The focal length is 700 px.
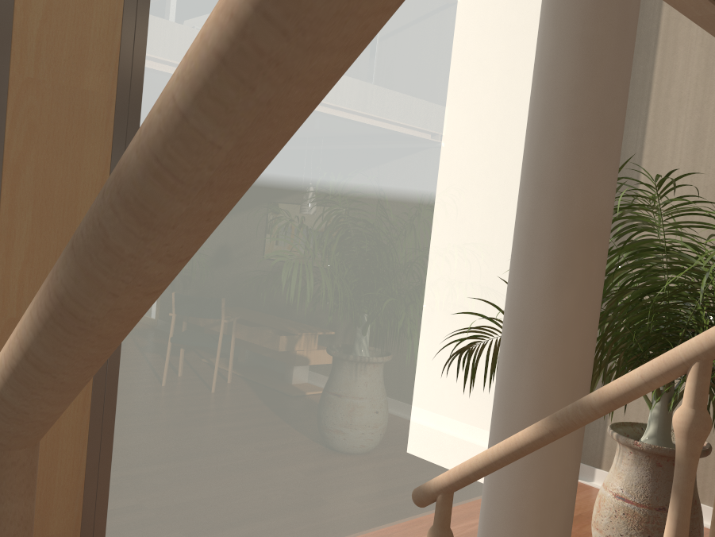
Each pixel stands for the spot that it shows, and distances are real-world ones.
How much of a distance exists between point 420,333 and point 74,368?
3594 millimetres

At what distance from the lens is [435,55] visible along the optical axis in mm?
3675

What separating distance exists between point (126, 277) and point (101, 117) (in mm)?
2458

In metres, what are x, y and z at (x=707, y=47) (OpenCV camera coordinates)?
(2.21, -1.40, 4.48)

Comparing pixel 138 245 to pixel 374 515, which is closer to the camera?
pixel 138 245

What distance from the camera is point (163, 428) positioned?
282 cm

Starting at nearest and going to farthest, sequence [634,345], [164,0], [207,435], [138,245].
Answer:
[138,245]
[164,0]
[207,435]
[634,345]

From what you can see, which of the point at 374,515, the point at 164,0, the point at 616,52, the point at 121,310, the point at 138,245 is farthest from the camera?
the point at 374,515

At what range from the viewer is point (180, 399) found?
9.38 ft

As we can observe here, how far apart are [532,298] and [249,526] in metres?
2.20

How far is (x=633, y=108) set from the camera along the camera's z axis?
4.81m

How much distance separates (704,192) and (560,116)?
3493 mm

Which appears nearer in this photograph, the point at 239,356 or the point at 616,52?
the point at 616,52

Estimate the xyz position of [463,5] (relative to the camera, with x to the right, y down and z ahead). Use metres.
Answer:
(0.56, -1.40, 3.78)

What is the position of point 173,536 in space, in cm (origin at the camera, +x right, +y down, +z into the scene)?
(-77, 111, 291)

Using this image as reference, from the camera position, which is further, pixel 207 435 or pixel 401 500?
pixel 401 500

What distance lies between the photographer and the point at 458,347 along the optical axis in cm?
408

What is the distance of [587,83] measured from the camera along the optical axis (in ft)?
4.68

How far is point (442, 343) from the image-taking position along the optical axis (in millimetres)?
3980

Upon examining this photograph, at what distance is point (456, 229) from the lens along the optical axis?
3955 millimetres

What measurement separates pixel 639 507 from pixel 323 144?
2.27m

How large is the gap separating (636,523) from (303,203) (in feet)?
7.12

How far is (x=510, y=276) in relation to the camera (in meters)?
1.54
